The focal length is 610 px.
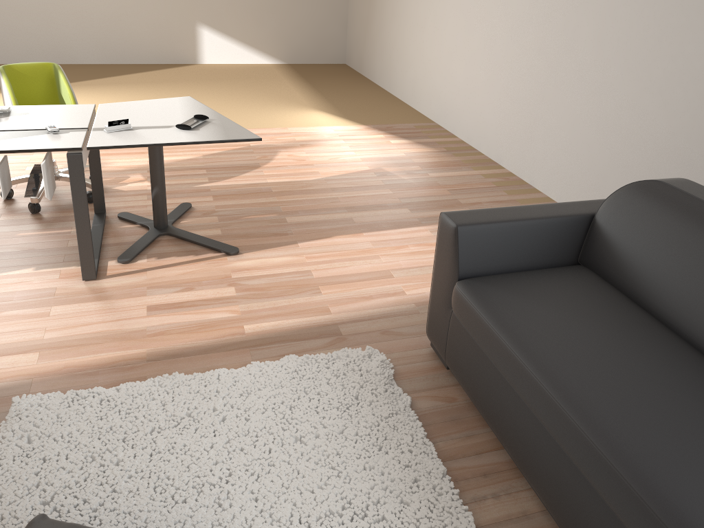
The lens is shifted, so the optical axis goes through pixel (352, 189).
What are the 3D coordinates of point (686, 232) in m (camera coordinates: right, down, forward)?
(1.16, 0.15, 2.10)

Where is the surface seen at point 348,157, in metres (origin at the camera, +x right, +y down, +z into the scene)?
(-0.03, -0.26, 4.97)

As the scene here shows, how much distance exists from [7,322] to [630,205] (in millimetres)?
2658

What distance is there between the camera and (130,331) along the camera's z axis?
2.64m

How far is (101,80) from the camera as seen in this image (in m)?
7.09

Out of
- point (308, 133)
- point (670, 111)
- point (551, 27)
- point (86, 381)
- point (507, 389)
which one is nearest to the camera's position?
point (507, 389)

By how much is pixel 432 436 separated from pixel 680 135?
85.9 inches

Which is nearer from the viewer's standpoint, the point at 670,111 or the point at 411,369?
the point at 411,369

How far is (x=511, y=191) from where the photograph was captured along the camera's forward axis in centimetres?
446

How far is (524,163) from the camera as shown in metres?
4.68

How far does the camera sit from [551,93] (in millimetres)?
4295

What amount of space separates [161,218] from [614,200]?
2.42m

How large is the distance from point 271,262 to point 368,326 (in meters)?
0.76

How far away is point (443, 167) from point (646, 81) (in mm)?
1760

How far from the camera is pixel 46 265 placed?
3115 mm

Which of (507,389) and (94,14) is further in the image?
(94,14)

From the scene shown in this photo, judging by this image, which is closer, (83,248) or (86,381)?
(86,381)

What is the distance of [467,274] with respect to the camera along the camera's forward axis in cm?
233

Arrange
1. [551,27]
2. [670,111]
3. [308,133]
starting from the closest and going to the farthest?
[670,111] < [551,27] < [308,133]

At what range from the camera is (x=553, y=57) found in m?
4.25

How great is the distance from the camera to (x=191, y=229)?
360 centimetres

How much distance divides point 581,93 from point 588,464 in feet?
9.55

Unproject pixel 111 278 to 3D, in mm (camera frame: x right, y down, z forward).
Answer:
(-1207, 447, 3040)
